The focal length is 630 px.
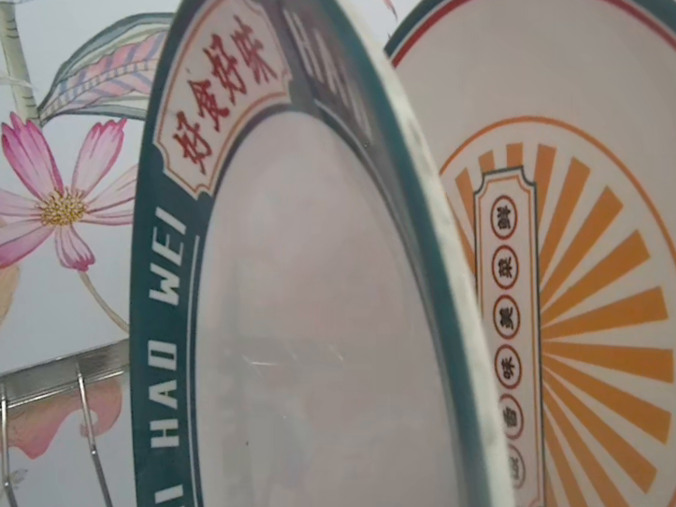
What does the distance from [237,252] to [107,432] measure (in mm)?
250

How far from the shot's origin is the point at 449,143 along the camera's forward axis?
0.199 m

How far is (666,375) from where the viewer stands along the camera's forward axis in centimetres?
13.5

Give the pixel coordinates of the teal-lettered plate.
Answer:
(302, 338)

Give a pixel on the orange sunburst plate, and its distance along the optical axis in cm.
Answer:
(634, 338), 14.3 cm

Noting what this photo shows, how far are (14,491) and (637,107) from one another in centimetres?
37.9

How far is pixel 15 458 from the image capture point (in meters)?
0.378

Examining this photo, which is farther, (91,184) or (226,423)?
(91,184)

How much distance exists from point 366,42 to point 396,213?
0.021 m

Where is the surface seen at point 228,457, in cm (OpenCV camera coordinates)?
(-3.2, 5.9, 20.6)

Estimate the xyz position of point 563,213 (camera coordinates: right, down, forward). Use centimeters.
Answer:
(6.1, -1.0, 16.1)

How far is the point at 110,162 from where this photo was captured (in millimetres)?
350

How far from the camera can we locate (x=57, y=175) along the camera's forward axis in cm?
34.3

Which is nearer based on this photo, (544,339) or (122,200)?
(544,339)

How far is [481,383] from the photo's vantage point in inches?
2.56

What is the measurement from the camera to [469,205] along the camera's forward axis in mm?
196

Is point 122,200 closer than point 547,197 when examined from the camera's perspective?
No

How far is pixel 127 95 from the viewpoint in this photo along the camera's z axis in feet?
1.126

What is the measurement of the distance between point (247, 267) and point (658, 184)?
0.113m
